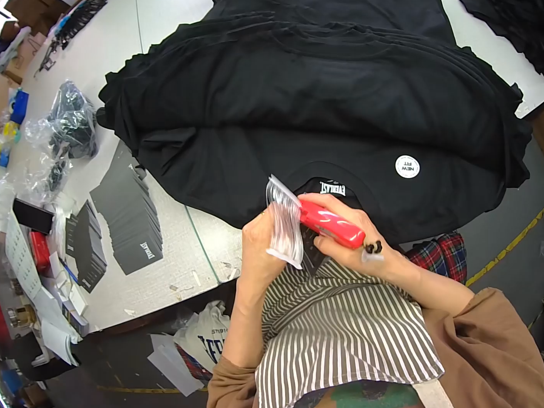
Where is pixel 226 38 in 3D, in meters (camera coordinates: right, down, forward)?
(-0.077, -0.264, 0.309)

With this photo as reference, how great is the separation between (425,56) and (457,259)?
23.46 inches

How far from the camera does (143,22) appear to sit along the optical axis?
0.529 m

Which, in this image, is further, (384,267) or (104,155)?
(104,155)

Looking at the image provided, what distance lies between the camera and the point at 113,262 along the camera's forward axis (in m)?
0.453

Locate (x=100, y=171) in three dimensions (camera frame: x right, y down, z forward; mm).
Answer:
(-446, -84, 493)

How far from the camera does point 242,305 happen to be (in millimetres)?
314

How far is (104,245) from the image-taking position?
0.459m

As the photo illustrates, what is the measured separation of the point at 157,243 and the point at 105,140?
324 mm

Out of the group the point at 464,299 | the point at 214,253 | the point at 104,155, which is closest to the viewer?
the point at 464,299

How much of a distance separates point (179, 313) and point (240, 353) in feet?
3.634

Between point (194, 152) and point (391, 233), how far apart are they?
330 mm

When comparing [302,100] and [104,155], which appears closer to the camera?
[302,100]

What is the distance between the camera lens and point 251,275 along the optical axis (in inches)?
11.87

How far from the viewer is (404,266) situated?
0.879 feet

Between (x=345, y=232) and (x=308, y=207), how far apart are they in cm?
5.8

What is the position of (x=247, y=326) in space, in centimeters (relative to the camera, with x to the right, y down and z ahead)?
(-3.8, 18.0, 31.7)

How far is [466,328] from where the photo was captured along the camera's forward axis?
0.683 feet

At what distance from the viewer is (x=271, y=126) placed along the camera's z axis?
35.7 cm

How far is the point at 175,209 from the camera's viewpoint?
16.76 inches

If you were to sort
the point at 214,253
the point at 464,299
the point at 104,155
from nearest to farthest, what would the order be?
the point at 464,299, the point at 214,253, the point at 104,155

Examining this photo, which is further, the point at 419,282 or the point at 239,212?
the point at 239,212

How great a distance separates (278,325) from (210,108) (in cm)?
46.6
